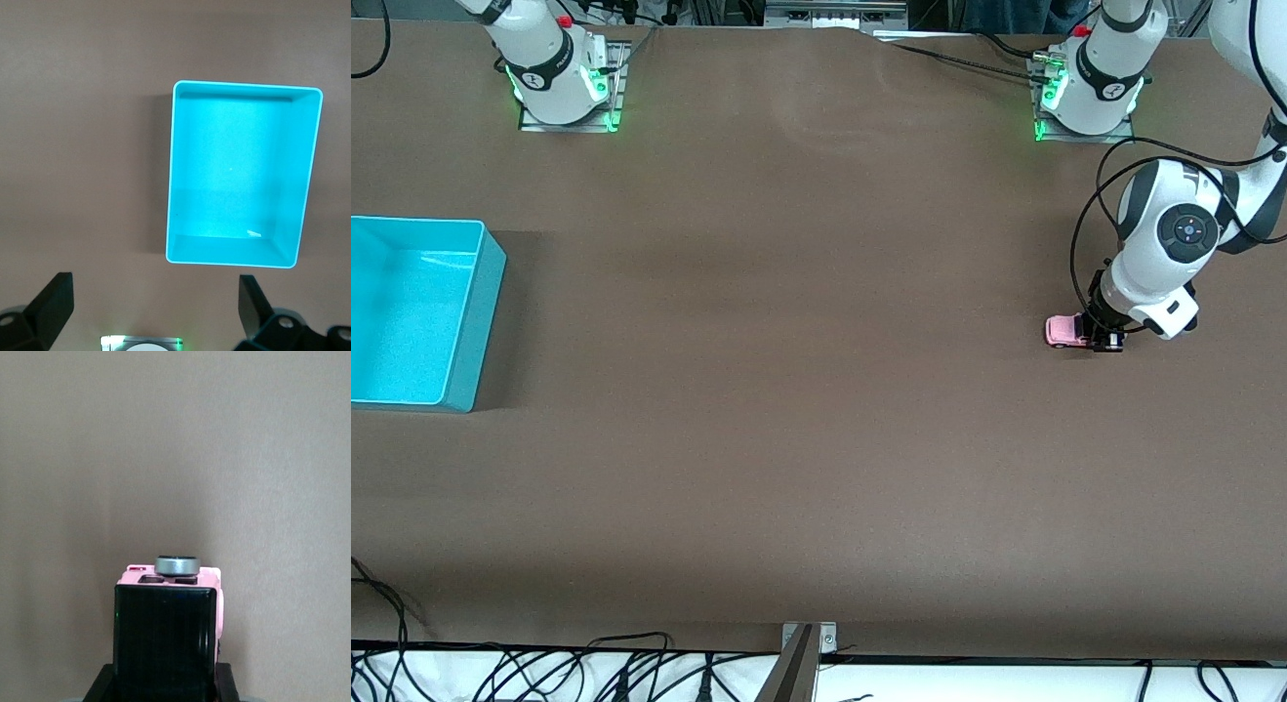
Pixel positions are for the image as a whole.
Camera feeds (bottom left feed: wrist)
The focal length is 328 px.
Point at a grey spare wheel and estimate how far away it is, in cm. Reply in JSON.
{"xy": [177, 565], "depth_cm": 14.6}
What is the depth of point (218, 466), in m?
0.179
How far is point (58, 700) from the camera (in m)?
0.188
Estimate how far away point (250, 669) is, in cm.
18.3
